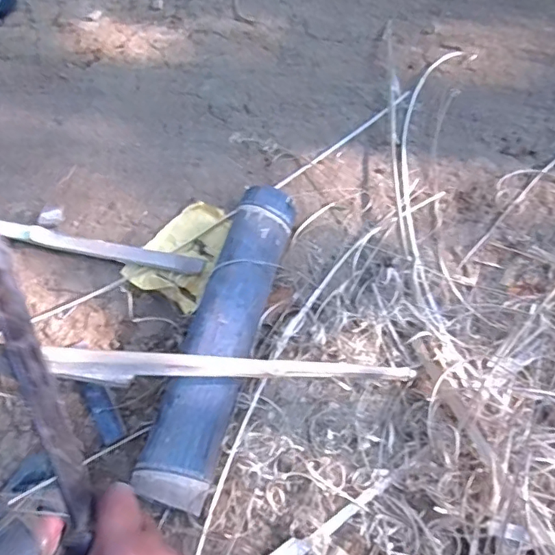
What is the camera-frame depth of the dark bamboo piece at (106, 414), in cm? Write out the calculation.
Edge pixels: (87, 382), (113, 443)
Physical size across the line of sight ≈ 9.3 cm
Size in pixels = √((113 − 87)² + (443 − 382)²) = 66 px
Focal length ≈ 530 px
Depth = focal length × physical size ÷ size in pixels = 530 × 9.3 ÷ 66 = 74.7 cm
